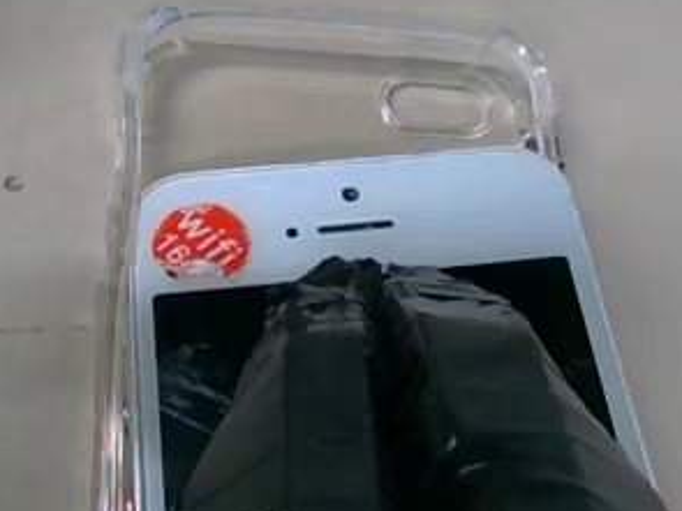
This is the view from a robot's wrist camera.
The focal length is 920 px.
Ignore everything else; how wide is the red sticker? 11 mm
What is the Euclidean distance between the white smartphone seen at x=482, y=216 and the case seen at x=230, y=89? 39 mm
Let me know the depth of the case. 128 mm
